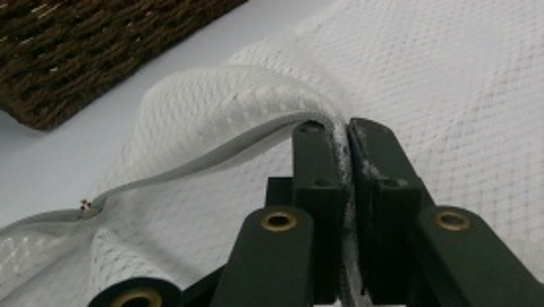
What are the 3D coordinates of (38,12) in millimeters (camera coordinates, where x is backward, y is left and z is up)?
(-241, 125, 76)

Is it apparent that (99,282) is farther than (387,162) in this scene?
Yes

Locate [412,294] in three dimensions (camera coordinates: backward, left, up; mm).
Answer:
(-76, -25, -25)

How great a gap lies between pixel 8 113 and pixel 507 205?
0.28 metres

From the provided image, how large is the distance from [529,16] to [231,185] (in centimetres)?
20.5

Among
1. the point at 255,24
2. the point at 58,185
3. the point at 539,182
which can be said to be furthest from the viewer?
the point at 255,24

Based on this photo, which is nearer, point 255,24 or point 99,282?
point 99,282

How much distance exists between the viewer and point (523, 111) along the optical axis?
0.653ft

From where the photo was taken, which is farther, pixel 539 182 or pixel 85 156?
pixel 85 156

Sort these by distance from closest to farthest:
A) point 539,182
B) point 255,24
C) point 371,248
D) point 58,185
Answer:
point 371,248
point 539,182
point 58,185
point 255,24

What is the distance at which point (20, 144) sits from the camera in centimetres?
27.5

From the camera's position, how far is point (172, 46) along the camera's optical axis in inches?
12.21

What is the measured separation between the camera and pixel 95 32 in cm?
26.6

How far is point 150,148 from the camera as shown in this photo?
197 millimetres

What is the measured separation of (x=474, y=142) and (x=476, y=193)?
0.03 metres

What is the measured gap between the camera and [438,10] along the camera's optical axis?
0.27 metres

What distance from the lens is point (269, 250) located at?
67 millimetres

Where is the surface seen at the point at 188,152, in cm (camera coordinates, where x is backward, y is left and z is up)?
(-18.3, 3.4, 0.1)

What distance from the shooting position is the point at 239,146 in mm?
169

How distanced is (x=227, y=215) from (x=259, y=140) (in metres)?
0.05

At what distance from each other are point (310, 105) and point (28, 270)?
15.0 centimetres

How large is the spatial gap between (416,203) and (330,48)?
207mm

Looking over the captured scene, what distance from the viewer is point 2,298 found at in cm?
19.4
